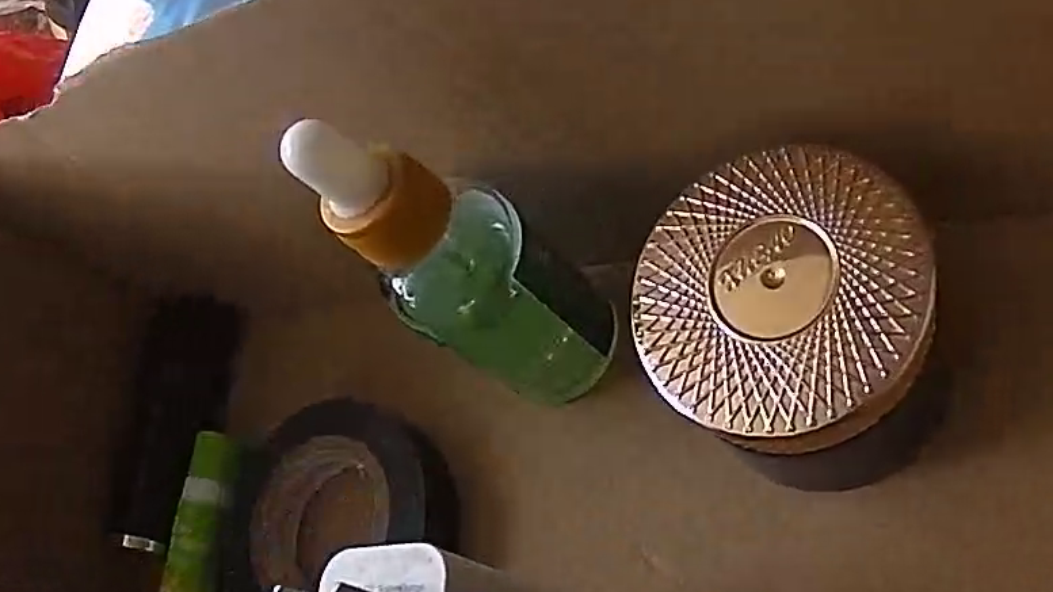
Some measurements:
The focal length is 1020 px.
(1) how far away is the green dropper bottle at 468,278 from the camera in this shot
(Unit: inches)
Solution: 8.0 in
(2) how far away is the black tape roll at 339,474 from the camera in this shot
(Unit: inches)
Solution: 10.4 in
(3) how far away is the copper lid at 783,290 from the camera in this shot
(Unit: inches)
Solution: 6.8 in
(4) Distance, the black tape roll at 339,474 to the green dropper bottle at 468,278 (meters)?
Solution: 0.081 m
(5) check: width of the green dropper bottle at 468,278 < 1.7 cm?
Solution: no
